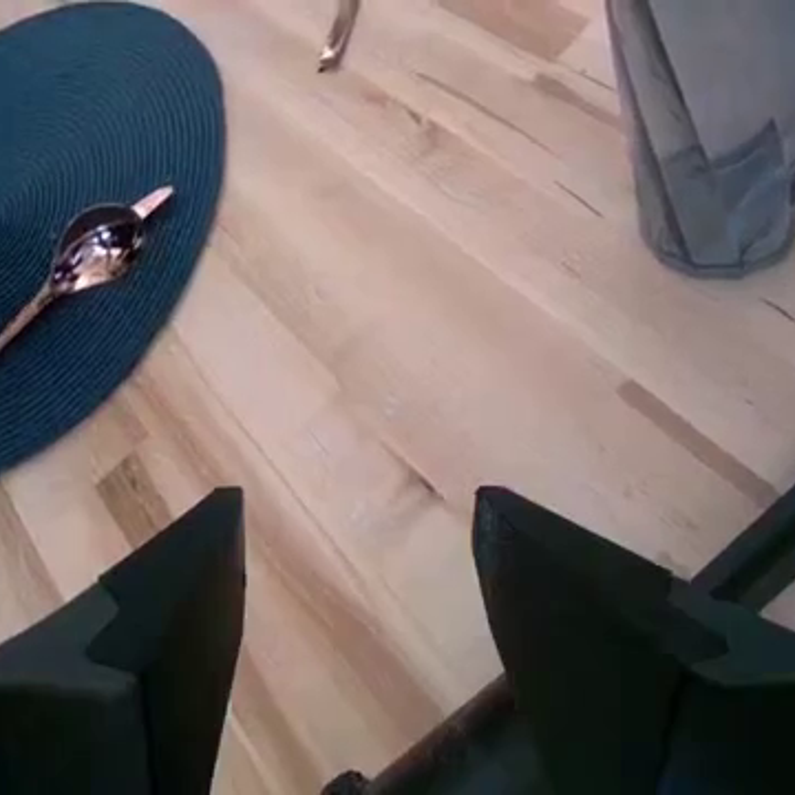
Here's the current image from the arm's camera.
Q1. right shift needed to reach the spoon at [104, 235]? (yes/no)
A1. No

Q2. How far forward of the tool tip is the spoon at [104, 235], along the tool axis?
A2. Approximately 34.9 cm

